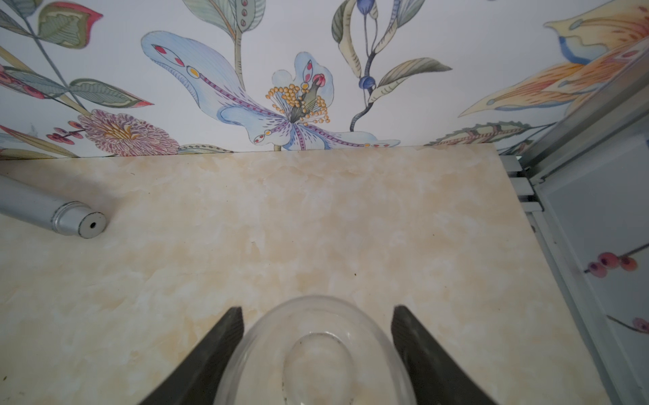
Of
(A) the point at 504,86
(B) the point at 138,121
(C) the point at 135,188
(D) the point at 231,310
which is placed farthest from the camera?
(C) the point at 135,188

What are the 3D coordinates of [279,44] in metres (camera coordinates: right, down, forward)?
(-0.028, -0.104, 0.170)

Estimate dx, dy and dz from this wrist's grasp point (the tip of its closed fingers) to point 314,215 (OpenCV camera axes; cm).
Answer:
(-0.3, -3.0, 13.8)

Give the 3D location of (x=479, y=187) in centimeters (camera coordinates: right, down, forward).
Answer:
(17.3, -0.7, 24.2)

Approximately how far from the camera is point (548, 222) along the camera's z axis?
0.249 meters

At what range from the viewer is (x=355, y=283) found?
0.203 meters

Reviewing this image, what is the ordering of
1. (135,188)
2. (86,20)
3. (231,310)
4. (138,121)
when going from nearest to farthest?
(231,310) → (86,20) → (138,121) → (135,188)

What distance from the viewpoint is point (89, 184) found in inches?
10.00

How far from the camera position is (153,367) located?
18.0cm

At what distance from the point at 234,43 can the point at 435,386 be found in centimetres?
20.9

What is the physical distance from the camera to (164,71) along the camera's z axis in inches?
7.24

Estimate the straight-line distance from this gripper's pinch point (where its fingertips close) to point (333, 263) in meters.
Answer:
0.117

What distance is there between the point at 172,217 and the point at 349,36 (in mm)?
228

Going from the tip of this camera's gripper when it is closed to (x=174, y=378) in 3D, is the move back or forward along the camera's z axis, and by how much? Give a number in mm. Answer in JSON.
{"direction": "back", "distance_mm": 34}

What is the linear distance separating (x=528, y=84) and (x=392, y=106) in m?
0.117

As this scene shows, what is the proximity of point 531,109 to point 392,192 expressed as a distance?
0.154 meters

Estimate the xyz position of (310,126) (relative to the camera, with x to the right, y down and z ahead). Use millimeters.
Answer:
(-7, -66, 237)

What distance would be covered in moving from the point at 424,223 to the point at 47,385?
13.36 inches

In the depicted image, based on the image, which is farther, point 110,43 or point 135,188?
point 135,188

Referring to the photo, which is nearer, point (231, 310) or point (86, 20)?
point (231, 310)

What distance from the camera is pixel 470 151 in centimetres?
26.2

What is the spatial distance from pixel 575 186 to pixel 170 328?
0.424m

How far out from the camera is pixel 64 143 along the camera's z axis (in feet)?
0.816

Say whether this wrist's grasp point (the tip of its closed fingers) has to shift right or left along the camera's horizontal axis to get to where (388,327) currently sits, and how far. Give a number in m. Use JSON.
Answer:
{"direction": "right", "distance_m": 0.058}

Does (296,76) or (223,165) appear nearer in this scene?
(296,76)

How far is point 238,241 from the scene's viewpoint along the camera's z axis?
0.733 ft

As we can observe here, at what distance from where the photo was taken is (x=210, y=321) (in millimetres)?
193
